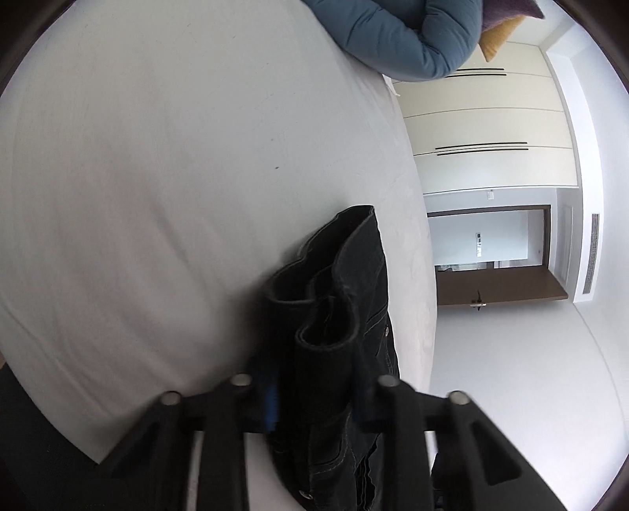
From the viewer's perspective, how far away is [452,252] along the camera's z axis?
10.853 ft

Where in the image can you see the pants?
(337, 307)

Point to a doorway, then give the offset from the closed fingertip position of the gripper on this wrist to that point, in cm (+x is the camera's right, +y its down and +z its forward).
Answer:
(491, 256), offset (282.5, -28.1, 294.6)

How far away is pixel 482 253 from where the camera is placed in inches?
122.63

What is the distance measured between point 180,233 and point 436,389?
6.271ft

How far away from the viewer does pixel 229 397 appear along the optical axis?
0.07 m

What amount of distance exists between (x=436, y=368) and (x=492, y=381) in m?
0.50

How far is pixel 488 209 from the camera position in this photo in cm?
221.7

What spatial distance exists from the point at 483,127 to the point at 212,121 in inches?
101.34

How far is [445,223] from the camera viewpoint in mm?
3159

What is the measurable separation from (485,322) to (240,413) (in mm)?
2455

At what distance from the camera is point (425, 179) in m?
2.13

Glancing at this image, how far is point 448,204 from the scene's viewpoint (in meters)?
2.42

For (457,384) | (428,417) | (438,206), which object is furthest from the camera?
(438,206)

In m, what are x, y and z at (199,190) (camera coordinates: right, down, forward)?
(-0.048, -0.034, 0.090)

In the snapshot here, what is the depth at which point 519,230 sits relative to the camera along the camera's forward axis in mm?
2691

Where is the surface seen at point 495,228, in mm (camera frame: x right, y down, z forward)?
(2766, -646, 2865)

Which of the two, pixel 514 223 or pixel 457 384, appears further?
pixel 514 223

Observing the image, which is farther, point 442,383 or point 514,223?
point 514,223
